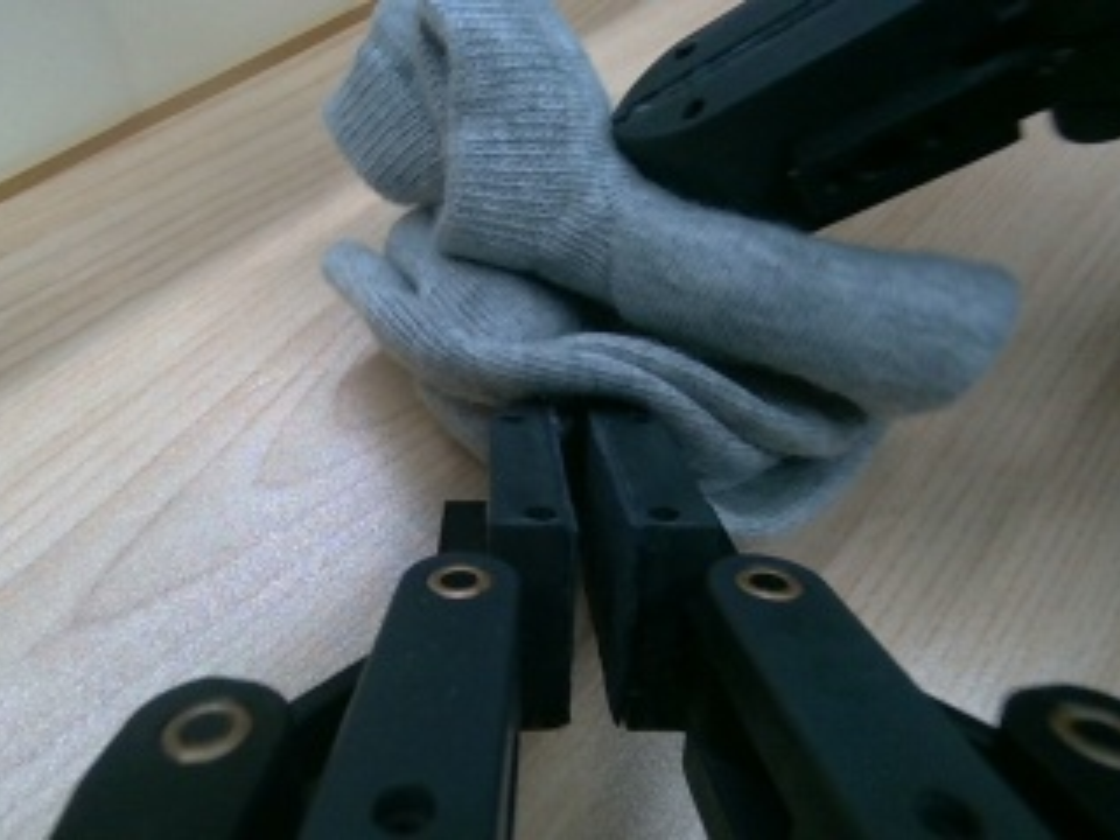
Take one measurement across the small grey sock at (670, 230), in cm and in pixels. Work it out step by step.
Real size ≈ 7.4 cm
Endpoints: (366, 48), (952, 398)
Size in pixels = √((952 - 366)² + (398 - 48)²) = 683 px
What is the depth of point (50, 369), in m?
0.126
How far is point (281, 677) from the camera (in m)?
0.102
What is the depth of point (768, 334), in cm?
7.9
